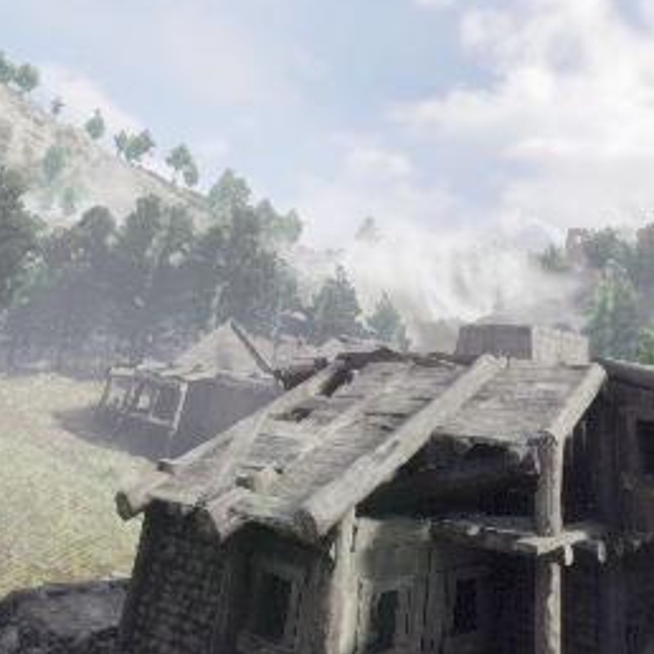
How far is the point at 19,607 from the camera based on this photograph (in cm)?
2580

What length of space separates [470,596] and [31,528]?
1803cm

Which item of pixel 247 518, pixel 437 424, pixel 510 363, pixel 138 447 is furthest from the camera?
pixel 138 447

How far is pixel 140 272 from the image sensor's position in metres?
70.1

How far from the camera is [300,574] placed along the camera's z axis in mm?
14750

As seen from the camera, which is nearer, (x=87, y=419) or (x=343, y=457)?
(x=343, y=457)

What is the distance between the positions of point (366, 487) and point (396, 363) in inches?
220

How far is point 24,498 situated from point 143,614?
571 inches

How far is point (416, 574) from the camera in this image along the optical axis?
1577 centimetres

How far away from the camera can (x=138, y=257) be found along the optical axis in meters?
70.2

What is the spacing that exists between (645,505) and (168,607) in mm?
9011

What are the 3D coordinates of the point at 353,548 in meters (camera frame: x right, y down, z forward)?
(0.52, 3.47, 14.48)

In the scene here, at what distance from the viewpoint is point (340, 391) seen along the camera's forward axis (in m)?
19.2

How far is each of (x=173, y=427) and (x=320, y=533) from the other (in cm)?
3612

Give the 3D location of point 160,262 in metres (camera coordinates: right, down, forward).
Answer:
(-13.71, -5.90, 70.07)

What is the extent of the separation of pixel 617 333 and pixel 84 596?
39328 millimetres

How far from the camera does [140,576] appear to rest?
1740cm

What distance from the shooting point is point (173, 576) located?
16.8m

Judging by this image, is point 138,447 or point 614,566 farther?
point 138,447

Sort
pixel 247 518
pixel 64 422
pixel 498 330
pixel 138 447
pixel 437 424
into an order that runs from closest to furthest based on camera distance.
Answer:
pixel 247 518 → pixel 437 424 → pixel 498 330 → pixel 138 447 → pixel 64 422

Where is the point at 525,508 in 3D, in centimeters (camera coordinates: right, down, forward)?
(405, 346, 1712)

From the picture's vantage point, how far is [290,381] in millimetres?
22828
